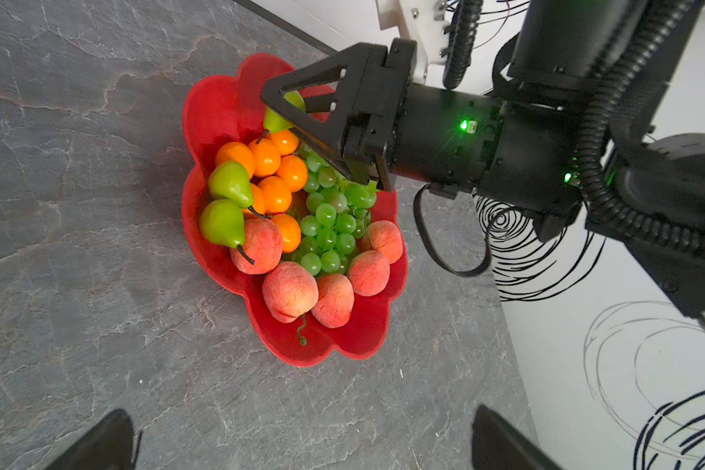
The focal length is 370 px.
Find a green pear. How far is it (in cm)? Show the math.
Position in the image: (229, 178)
Endpoints: (210, 174), (251, 188)
Size in pixels = √((251 - 210)² + (188 - 174)²) = 43 px
Physical size ≈ 3.0 cm
Distance from the camera = focal length · physical size / size in pixels = 370 · 3.0 / 43 = 25.8 cm
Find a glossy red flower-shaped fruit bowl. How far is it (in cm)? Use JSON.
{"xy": [222, 118], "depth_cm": 29.1}
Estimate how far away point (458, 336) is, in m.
0.510
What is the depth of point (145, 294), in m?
0.246
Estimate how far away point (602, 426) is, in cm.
57.7
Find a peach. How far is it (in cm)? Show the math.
Position in the image: (291, 289)
Endpoints: (272, 271), (306, 311)
Size in pixels = √((306 - 272)² + (311 - 271)²) = 52 px
Physical size ≈ 3.8 cm
Distance from the camera = focal length · physical size / size in pixels = 370 · 3.8 / 52 = 27.0 cm
